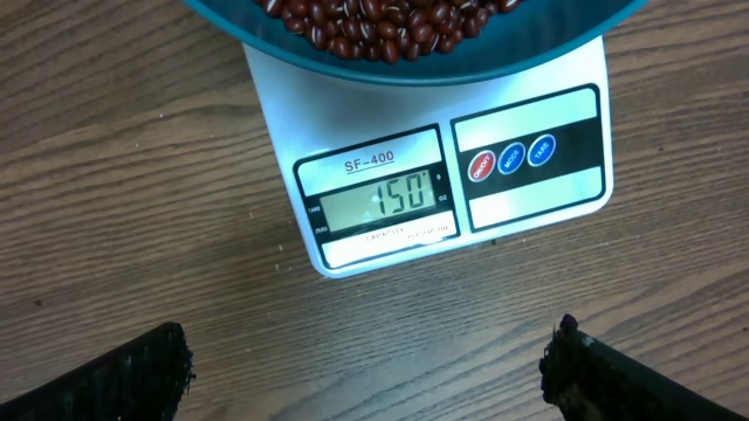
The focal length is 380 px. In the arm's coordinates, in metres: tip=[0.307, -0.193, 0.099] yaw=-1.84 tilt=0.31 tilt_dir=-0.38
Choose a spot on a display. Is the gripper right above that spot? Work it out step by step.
Display: at (380, 199)
Where the gripper would land: (367, 252)
Offset right in the picture ≈ 0.006 m
Offset up in the picture ≈ 0.027 m
Picture right, in the arm's axes = (cos(yaw), sin(yaw)) = (cos(-1.84), sin(-1.84)) = (-0.266, -0.964)
Picture up, in the arm's axes = (-sin(yaw), cos(yaw)) = (0.964, -0.266)
Move = offset right × picture right + offset up × picture up = 0.006 × (-0.266, -0.964) + 0.027 × (0.964, -0.266) = (0.024, -0.013) m
New position = tip + move = (0.307, -0.193) + (0.024, -0.013) = (0.331, -0.206) m
Length of the move = √(0.024² + (-0.013)²) = 0.027 m
Lined up (within 0.02 m)? 0.027 ≥ 0.02, so no
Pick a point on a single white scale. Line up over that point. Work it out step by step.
Single white scale: at (527, 193)
Where the gripper would land: (367, 252)
Offset right in the picture ≈ 0.077 m
Offset up in the picture ≈ 0.030 m
Picture right, in the arm's axes = (cos(yaw), sin(yaw)) = (cos(-1.84), sin(-1.84)) = (-0.266, -0.964)
Picture up, in the arm's axes = (-sin(yaw), cos(yaw)) = (0.964, -0.266)
Move = offset right × picture right + offset up × picture up = 0.077 × (-0.266, -0.964) + 0.030 × (0.964, -0.266) = (0.008, -0.082) m
New position = tip + move = (0.307, -0.193) + (0.008, -0.082) = (0.315, -0.275) m
Length of the move = √(0.008² + (-0.082)²) = 0.082 m
Already lined up (within 0.02 m)? 0.082 ≥ 0.02, so no
